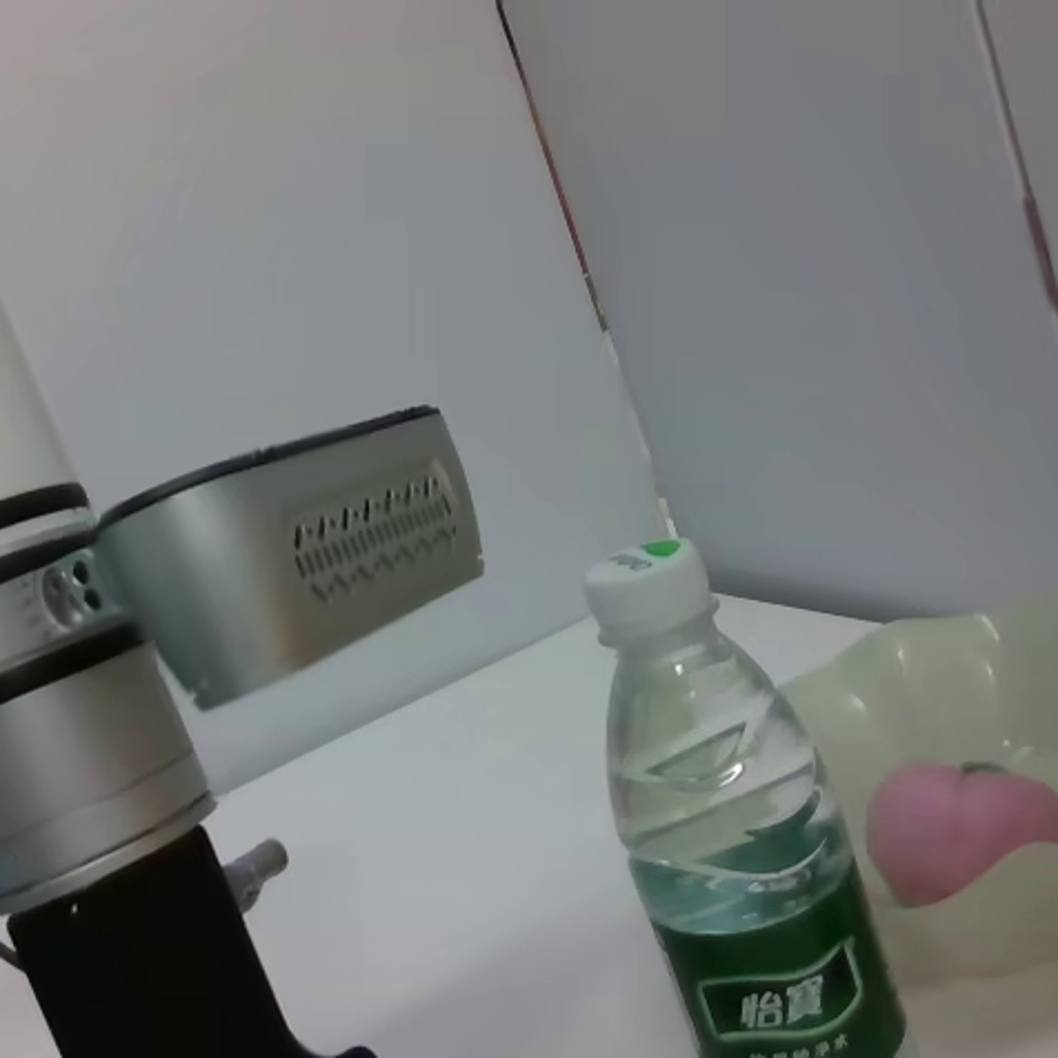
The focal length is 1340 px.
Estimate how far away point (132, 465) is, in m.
0.838
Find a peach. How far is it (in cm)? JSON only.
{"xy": [970, 830], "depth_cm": 43.9}
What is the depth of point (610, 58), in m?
0.790
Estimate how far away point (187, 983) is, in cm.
30.9
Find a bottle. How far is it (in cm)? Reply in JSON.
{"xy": [743, 870], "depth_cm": 35.2}
